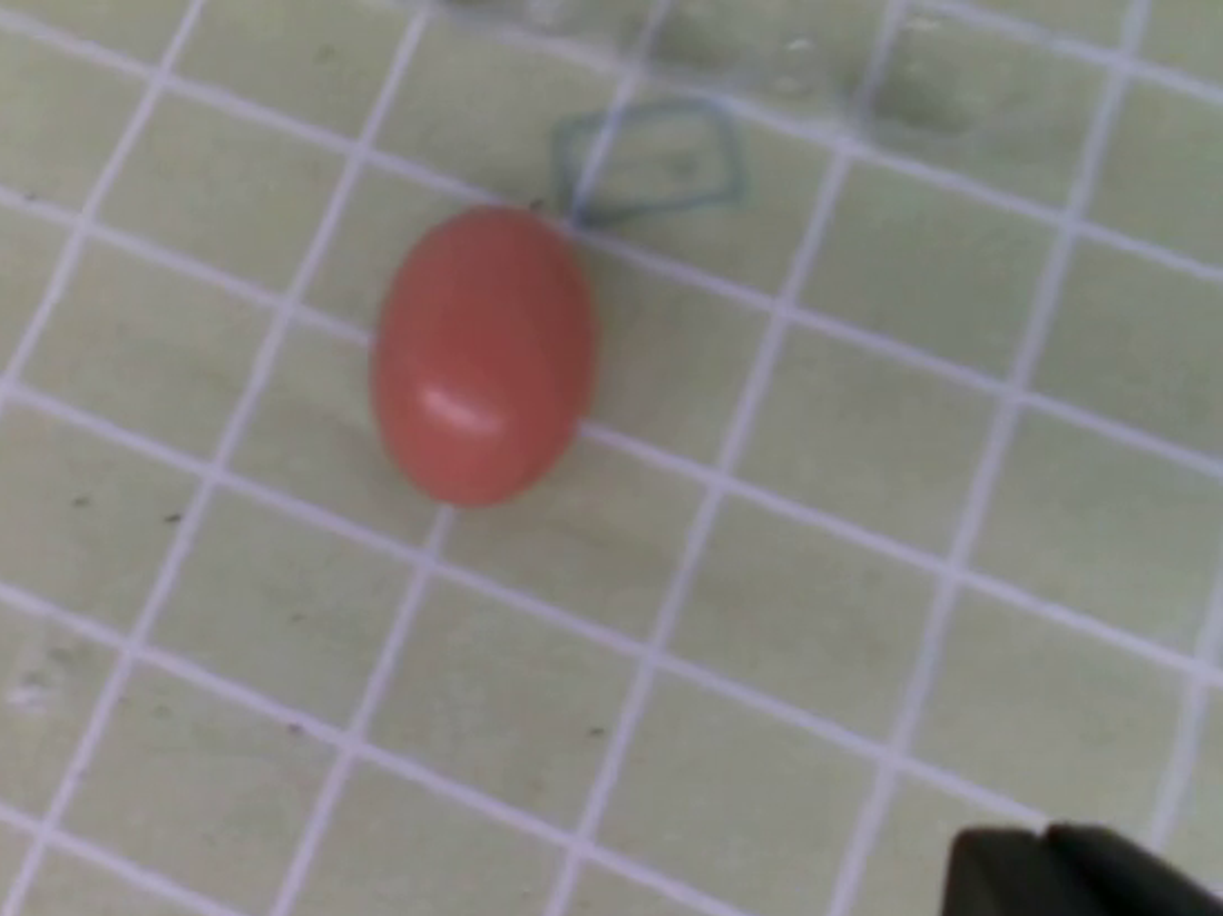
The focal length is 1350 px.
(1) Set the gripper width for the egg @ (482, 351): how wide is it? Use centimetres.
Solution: Approximately 4.1 centimetres
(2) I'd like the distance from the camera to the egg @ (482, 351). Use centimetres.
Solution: Approximately 24.0 centimetres
